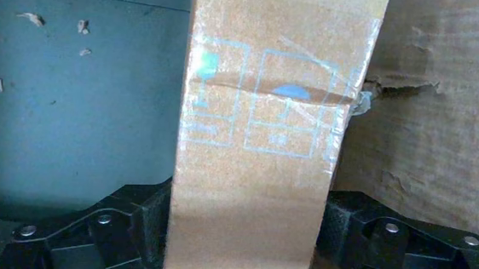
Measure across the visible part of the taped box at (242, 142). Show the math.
Physical span ≈ 5.2 cm
Opposite edges: (178, 136), (338, 153)
Span in pixels = √((338 − 178)² + (153 − 136)²) = 161 px
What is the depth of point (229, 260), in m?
0.131
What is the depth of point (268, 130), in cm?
11.9
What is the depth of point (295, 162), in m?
0.122
